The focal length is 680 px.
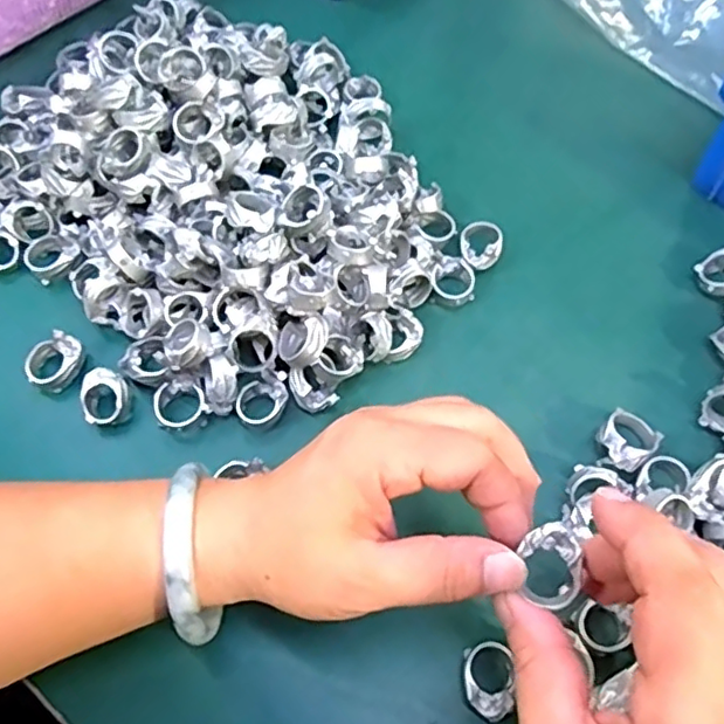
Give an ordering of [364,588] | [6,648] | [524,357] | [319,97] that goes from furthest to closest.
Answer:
1. [319,97]
2. [524,357]
3. [6,648]
4. [364,588]

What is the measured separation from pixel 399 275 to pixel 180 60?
18.5 cm

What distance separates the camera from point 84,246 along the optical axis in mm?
377

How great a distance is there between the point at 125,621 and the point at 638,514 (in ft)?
0.63

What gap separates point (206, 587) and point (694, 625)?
157mm

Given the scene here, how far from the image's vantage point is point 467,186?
41.6cm

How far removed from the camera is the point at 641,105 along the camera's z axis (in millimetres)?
455

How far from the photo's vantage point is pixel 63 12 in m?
0.49

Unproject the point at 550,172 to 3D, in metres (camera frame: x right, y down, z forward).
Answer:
(0.119, -0.119, 0.431)

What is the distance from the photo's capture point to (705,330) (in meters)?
0.36

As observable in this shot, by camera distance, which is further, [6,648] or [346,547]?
[6,648]

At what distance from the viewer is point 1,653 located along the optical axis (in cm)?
25.2

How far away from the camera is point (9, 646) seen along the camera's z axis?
251mm

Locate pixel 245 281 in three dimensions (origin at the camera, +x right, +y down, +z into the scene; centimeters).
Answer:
(-5.6, -3.9, 32.8)

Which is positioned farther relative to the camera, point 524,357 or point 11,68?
point 11,68

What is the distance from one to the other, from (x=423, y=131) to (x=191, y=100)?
5.71 inches

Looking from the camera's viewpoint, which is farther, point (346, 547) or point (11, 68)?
point (11, 68)

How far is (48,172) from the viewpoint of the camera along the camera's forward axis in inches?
14.96

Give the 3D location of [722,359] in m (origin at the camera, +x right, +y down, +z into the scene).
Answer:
(0.183, -0.001, 0.346)

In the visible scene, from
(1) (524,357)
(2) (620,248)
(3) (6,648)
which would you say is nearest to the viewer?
(3) (6,648)

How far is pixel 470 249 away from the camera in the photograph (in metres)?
0.38

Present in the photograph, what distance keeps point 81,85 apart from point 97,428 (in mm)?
202

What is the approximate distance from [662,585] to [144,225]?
0.31 meters
